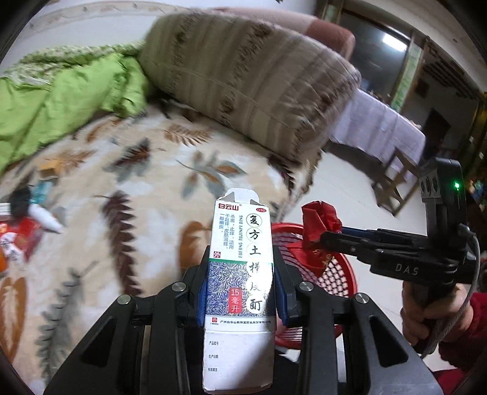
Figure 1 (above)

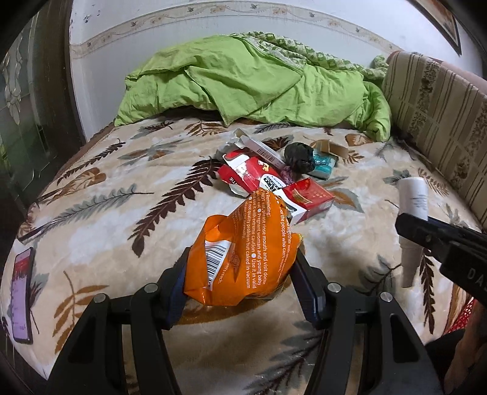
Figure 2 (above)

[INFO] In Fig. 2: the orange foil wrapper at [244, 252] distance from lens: 92 mm
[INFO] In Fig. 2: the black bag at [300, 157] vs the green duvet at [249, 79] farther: the green duvet
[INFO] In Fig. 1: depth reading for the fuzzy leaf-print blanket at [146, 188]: 306 mm
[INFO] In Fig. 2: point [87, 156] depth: 406 mm
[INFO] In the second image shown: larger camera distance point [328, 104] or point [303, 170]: point [328, 104]
